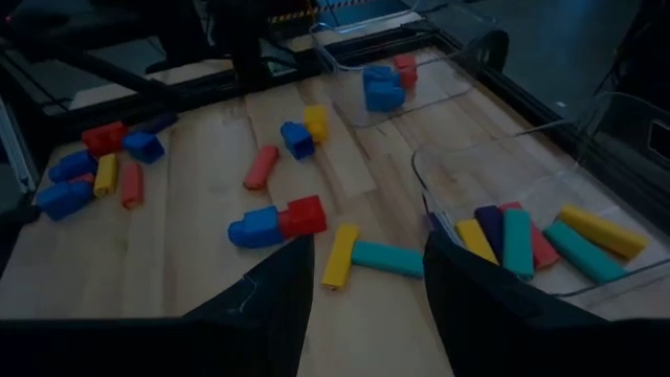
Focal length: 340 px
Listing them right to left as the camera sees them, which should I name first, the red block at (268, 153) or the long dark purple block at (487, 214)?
The long dark purple block
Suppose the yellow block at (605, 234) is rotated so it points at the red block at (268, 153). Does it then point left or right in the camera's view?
Left
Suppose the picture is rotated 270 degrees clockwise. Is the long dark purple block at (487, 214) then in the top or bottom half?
Top
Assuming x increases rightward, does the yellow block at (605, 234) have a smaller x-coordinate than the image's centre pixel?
No
